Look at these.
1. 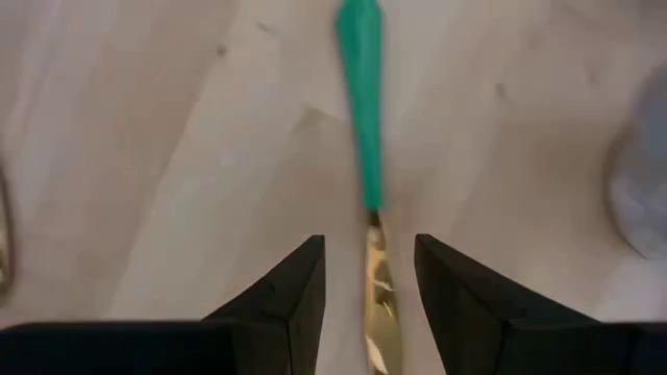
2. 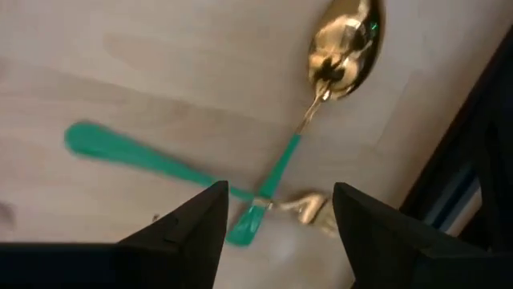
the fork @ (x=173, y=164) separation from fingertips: 3 inches
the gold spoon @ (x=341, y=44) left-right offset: right: 1 inch
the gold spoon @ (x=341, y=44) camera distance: 5 inches
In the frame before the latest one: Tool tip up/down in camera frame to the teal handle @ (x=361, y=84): up
